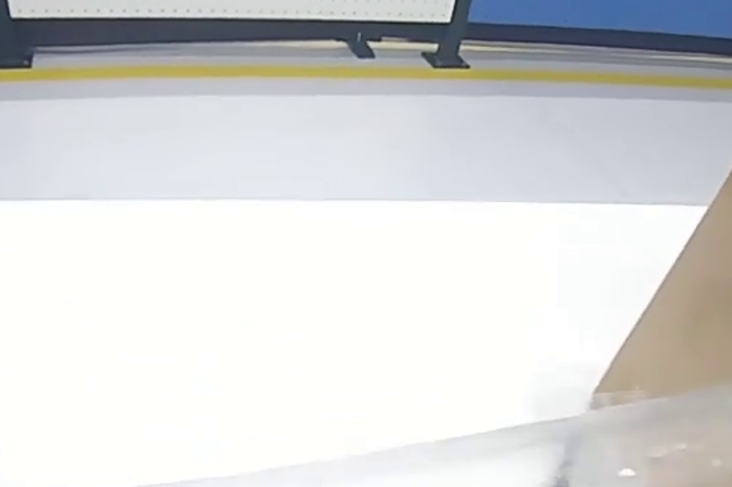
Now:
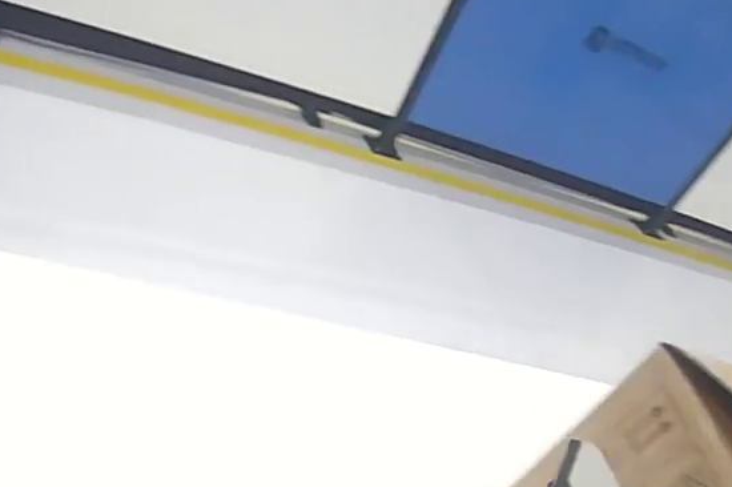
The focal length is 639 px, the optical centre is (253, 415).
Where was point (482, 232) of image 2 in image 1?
[580, 120]
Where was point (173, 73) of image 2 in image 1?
[209, 43]
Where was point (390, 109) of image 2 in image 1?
[445, 15]
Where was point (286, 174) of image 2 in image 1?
[345, 112]
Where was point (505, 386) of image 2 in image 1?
[607, 232]
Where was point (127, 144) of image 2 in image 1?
[171, 124]
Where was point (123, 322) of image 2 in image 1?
[73, 249]
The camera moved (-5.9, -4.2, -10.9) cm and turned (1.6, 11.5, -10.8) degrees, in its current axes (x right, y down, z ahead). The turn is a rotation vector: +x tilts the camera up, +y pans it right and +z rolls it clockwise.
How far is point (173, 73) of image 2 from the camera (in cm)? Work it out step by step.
Same point in image 1: (209, 43)
Lens distortion: too large to triangulate
Estimated depth ≈ 224.9 cm
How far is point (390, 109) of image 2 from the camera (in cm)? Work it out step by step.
Same point in image 1: (445, 15)
Lens distortion: too large to triangulate
Estimated depth ≈ 238.3 cm
